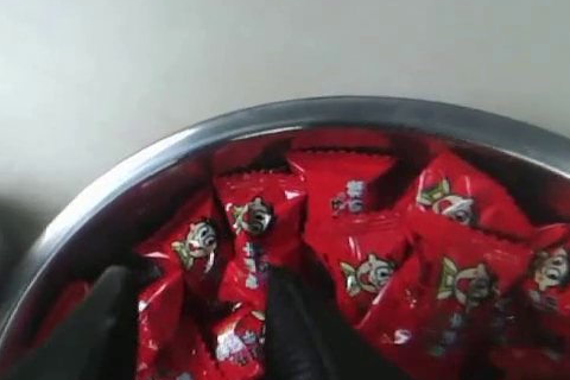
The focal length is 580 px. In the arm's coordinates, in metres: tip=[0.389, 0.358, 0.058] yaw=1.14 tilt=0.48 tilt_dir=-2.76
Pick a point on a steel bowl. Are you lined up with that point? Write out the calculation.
Steel bowl: pixel (542, 165)
Spot straight below the gripper: (256, 263)
Error right in the picture ≈ 0.067 m
Error up in the picture ≈ 0.030 m
Picture right, in the arm's axes = (cos(yaw), sin(yaw)) = (cos(1.14), sin(1.14)) = (0.418, 0.909)
Picture up, in the arm's axes = (-sin(yaw), cos(yaw)) = (-0.909, 0.418)
Move = error right × picture right + error up × picture up = 0.067 × (0.418, 0.909) + 0.030 × (-0.909, 0.418) = (0.001, 0.073) m
New position = tip + move = (0.389, 0.358) + (0.001, 0.073) = (0.390, 0.431) m
Distance to move = √(0.001² + 0.073²) = 0.073 m
Lined up (within 0.02 m)? 0.073 ≥ 0.02, so no
